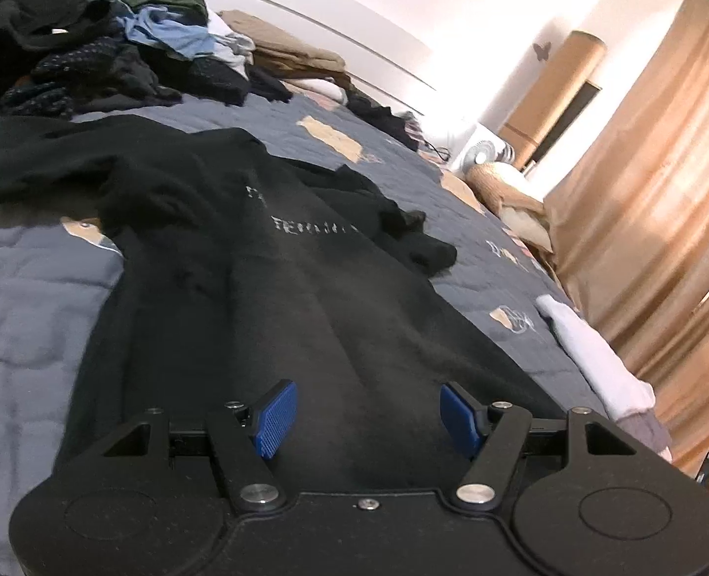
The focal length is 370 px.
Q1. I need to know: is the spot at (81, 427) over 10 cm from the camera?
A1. Yes.

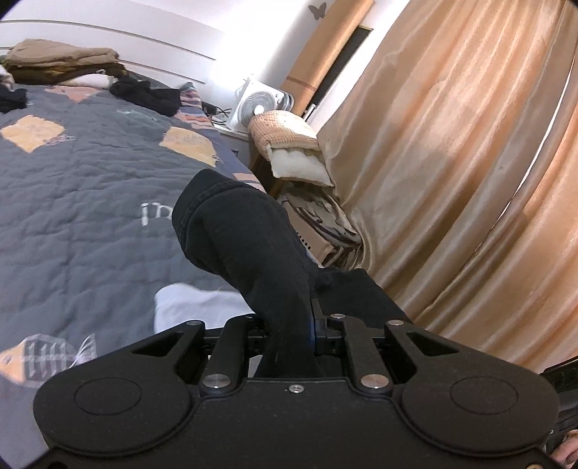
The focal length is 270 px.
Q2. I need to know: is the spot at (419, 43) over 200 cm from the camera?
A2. No.

